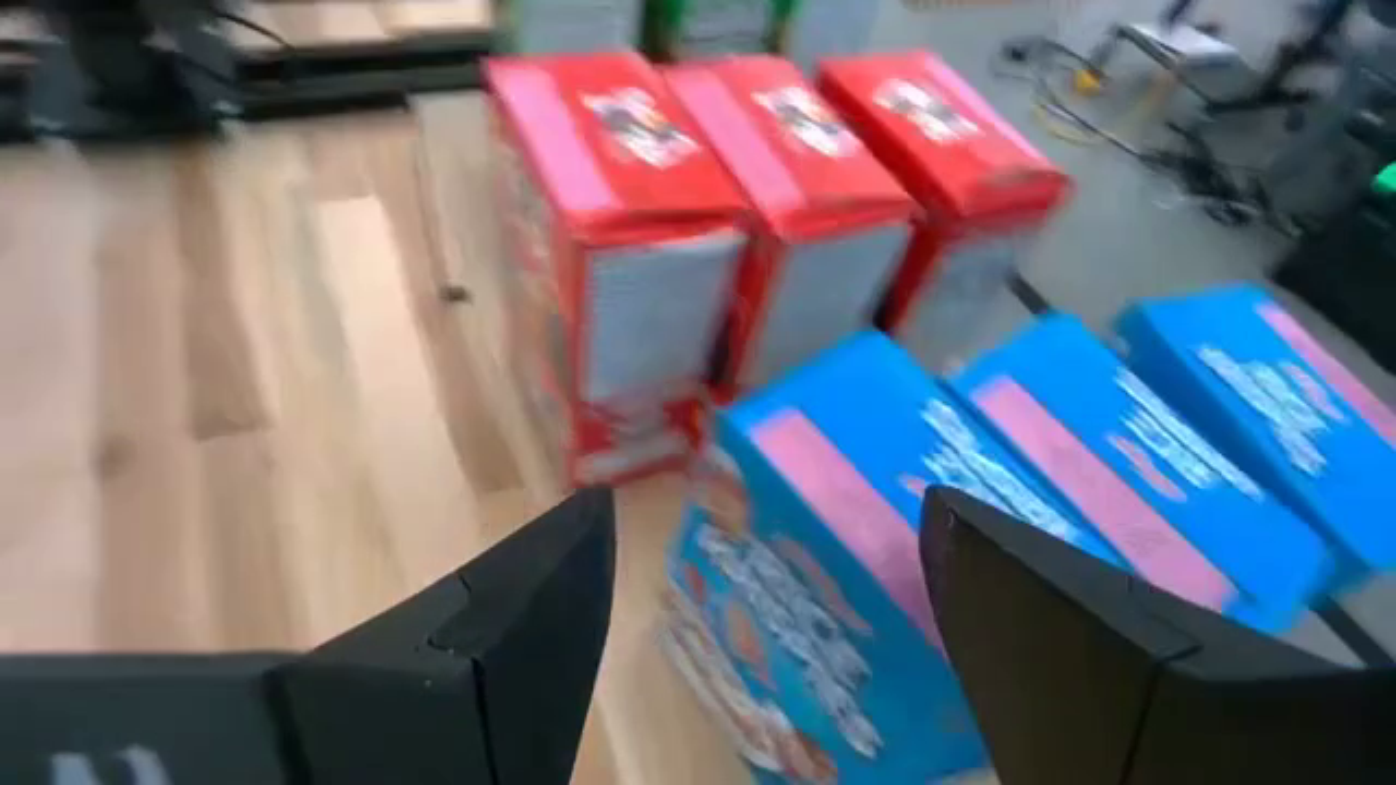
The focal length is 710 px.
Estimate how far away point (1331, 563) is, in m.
0.134
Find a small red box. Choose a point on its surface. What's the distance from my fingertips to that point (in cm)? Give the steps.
Where the fingertips would meet: pixel (777, 517), depth ≈ 10.9 cm
Small red box: pixel (991, 188), depth ≈ 18.3 cm
Forward = object depth - fingertip depth = 18.3 - 10.9 = 7.4 cm
Right of the fingertips ≈ 6.3 cm
Down from the fingertips ≈ -7.3 cm
Distance = √(forward² + right² + down²) = √(7.4² + 6.3² + (-7.3)²) = 12.2 cm
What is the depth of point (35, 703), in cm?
3.5
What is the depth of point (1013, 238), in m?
0.201
